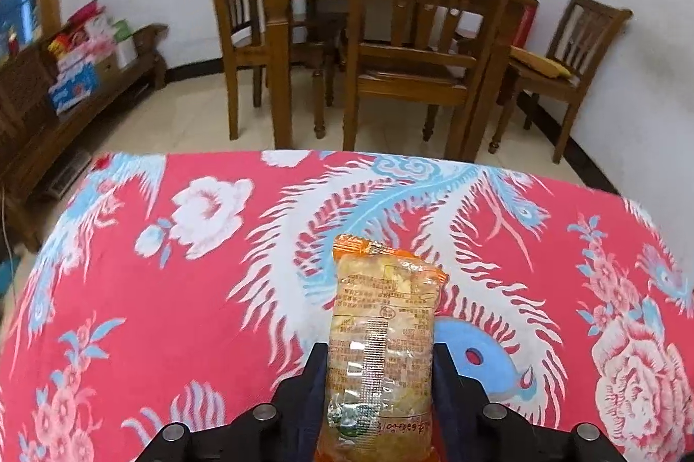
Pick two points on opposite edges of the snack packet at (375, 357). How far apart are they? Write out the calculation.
Real size ≈ 3.8 cm
Endpoints: (328, 353), (432, 362)
Size in the image = sqrt((432 - 328)^2 + (362 - 353)^2) = 104 px
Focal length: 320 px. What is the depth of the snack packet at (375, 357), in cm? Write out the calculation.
Depth = focal length * real size / size in the image = 320 * 3.8 / 104 = 11.7 cm
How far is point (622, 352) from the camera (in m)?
0.150
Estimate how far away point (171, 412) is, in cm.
10.6
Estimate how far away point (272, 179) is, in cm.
20.2
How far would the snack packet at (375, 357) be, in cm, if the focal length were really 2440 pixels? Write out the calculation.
Depth = focal length * real size / size in the image = 2440 * 3.8 / 104 = 89.2 cm
